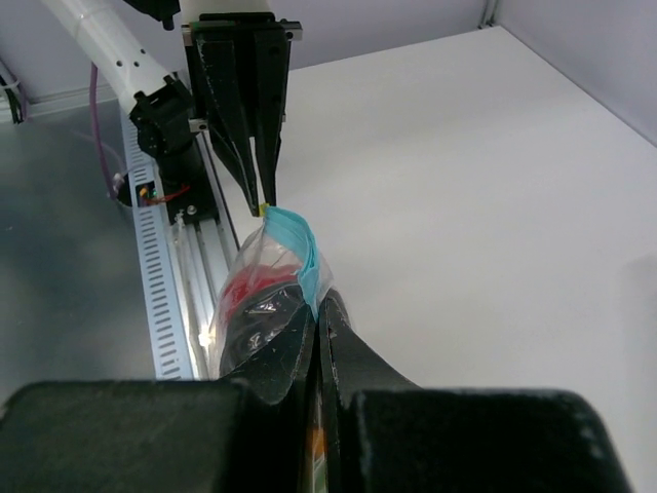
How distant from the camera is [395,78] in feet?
2.576

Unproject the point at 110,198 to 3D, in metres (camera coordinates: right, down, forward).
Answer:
(-0.330, -0.077, 0.604)

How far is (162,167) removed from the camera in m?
0.580

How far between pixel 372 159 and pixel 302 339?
57.9 cm

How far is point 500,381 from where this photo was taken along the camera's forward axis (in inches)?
17.47

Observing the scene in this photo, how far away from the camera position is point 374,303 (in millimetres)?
501

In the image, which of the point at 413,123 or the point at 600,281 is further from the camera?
the point at 413,123

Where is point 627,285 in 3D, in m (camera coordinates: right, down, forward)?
(0.387, 0.045, 0.514)

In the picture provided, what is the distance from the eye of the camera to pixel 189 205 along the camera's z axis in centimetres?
58.3

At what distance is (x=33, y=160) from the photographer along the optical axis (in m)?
0.654

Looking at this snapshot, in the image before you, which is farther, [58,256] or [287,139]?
[287,139]

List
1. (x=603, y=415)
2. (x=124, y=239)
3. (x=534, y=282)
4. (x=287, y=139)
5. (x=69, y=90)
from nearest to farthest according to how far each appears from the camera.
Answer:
(x=603, y=415)
(x=534, y=282)
(x=124, y=239)
(x=287, y=139)
(x=69, y=90)

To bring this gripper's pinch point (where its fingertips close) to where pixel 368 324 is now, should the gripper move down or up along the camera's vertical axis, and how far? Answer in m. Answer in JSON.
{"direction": "down", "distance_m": 0.069}

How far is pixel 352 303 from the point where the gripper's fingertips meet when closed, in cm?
35.6

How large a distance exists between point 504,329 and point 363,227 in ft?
0.734

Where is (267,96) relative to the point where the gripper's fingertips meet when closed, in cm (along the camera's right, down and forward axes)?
(-3.9, -12.7, 13.0)

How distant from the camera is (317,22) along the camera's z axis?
2.682 feet

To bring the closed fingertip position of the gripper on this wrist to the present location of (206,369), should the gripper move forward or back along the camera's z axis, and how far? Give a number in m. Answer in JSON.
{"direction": "forward", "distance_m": 0.296}

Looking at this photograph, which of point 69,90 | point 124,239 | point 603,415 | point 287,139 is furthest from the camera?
point 69,90

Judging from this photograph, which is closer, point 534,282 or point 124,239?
point 534,282

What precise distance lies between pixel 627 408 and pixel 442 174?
1.251 ft

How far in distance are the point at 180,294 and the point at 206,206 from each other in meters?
0.140

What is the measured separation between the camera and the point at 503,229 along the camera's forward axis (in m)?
0.567

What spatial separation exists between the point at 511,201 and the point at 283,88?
0.440m

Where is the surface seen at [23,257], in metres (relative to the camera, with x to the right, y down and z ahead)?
(-0.417, 0.010, 0.542)

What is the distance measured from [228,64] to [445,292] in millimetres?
372

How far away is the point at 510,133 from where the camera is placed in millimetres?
689
